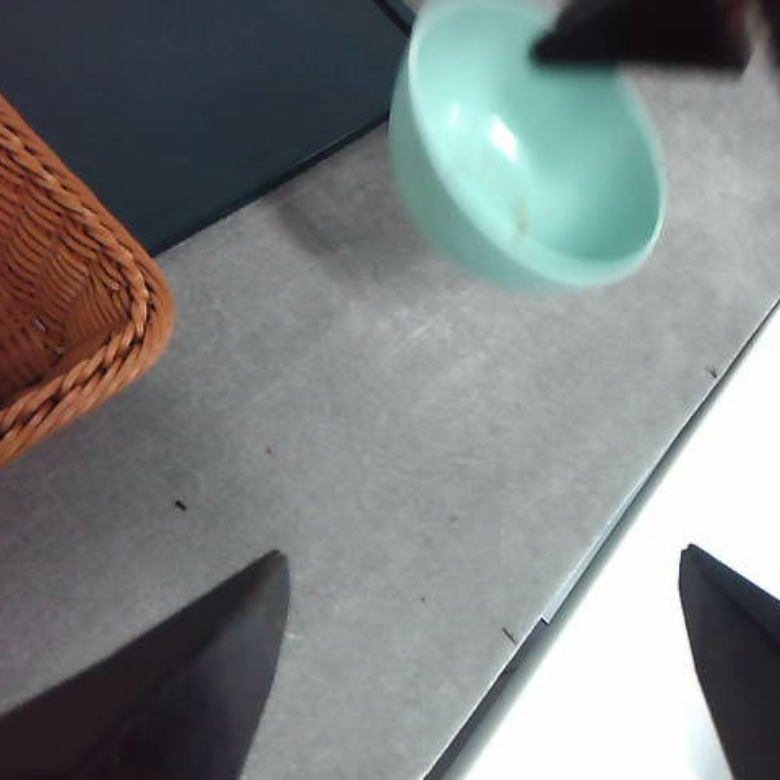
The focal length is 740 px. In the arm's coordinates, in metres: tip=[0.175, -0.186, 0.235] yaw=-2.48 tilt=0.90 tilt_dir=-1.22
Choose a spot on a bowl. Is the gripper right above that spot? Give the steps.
Bowl: at (532, 147)
Where the gripper would land: (302, 695)
Gap right in the picture ~ 0.077 m
Gap up in the picture ~ 0.255 m
Picture right, in the arm's axes = (cos(yaw), sin(yaw)) = (cos(-2.48), sin(-2.48)) = (-0.789, -0.614)
Picture up, in the arm's axes = (-sin(yaw), cos(yaw)) = (0.614, -0.789)
Move = gap right * picture right + gap up * picture up = 0.077 * (-0.789, -0.614) + 0.255 * (0.614, -0.789) = (0.096, -0.248) m
Goal = tip + move = (0.175, -0.186) + (0.096, -0.248) = (0.271, -0.434) m
Length of the move = sqrt(0.096**2 + (-0.248)**2) = 0.266 m
Lined up (within 0.02 m)? 0.266 >= 0.02, so no
